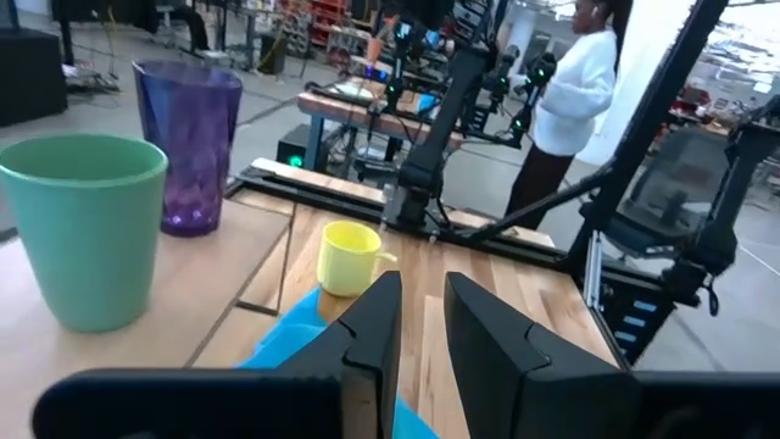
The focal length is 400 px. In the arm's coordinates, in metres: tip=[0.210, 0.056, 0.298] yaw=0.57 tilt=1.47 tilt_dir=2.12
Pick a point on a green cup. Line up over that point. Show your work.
Green cup: pixel (104, 215)
Where the gripper would land: below the picture
Gap right in the picture: about -0.165 m
Gap up in the picture: about 0.112 m
Picture right, in the arm's axes = (cos(yaw), sin(yaw)) = (cos(0.57), sin(0.57)) = (0.842, 0.540)
Picture up, in the arm's axes = (-sin(yaw), cos(yaw)) = (-0.540, 0.842)
Move = gap right * picture right + gap up * picture up = -0.165 * (0.842, 0.540) + 0.112 * (-0.540, 0.842) = (-0.199, 0.005) m
New position = tip + move = (0.210, 0.056) + (-0.199, 0.005) = (0.011, 0.061) m
Distance to move = sqrt((-0.199)^2 + 0.005^2) = 0.199 m
Lined up before the move (within 0.02 m)? 0.199 >= 0.02, so no
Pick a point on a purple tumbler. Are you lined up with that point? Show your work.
Purple tumbler: pixel (188, 93)
Where the gripper would land: below the picture
Gap right in the picture: about -0.180 m
Gap up in the picture: about 0.245 m
Picture right, in the arm's axes = (cos(yaw), sin(yaw)) = (cos(0.57), sin(0.57)) = (0.842, 0.540)
Picture up, in the arm's axes = (-sin(yaw), cos(yaw)) = (-0.540, 0.842)
Move = gap right * picture right + gap up * picture up = -0.180 * (0.842, 0.540) + 0.245 * (-0.540, 0.842) = (-0.284, 0.109) m
New position = tip + move = (0.210, 0.056) + (-0.284, 0.109) = (-0.074, 0.165) m
Distance to move = sqrt((-0.284)^2 + 0.109^2) = 0.304 m
Lined up (within 0.02 m)? 0.304 >= 0.02, so no
